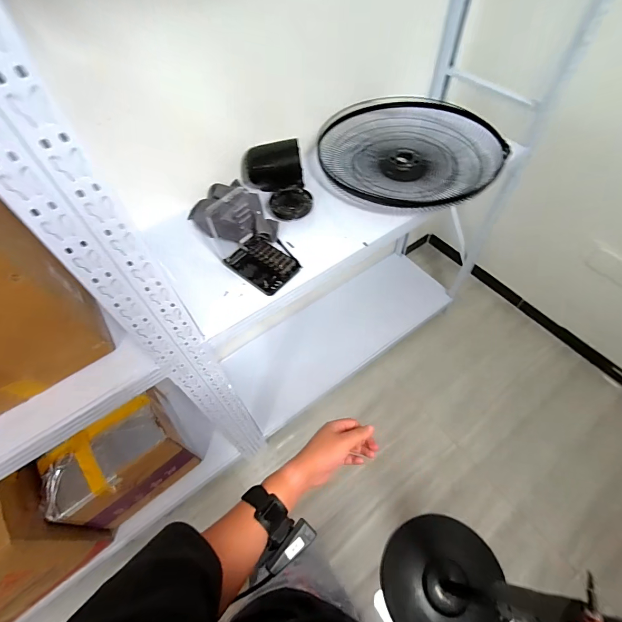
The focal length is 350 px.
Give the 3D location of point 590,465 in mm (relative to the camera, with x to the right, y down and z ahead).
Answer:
(1055, 582, 1308)

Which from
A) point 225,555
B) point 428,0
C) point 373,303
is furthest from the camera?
point 373,303

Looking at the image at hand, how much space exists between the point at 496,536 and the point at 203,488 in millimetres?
1091

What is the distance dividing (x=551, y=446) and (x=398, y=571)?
75.4cm

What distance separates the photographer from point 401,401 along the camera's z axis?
4.922 ft

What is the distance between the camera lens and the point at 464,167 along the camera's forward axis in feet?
3.175

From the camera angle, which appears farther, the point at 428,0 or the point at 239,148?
the point at 428,0

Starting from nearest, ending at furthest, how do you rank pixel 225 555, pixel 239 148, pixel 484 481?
pixel 225 555 < pixel 239 148 < pixel 484 481

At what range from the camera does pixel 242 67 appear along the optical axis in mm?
855

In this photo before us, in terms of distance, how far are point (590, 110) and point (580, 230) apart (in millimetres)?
505

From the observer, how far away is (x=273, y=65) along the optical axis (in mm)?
910

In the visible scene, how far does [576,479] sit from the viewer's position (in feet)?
4.244

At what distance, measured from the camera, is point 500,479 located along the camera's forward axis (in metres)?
1.346

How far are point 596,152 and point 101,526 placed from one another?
2.310 metres

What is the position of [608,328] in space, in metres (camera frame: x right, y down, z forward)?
(1.358, 0.078, 1.586)

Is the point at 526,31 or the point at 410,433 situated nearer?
the point at 526,31

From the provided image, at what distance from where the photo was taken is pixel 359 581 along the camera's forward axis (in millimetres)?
1251

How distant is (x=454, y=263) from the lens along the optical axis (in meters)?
1.904

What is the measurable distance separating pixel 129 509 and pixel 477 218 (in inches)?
64.02

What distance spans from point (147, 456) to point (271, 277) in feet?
2.305

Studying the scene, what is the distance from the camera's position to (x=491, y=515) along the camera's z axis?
130.5 cm

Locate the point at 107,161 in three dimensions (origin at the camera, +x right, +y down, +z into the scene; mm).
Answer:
(-413, -305, 706)

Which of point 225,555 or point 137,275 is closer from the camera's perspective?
point 225,555
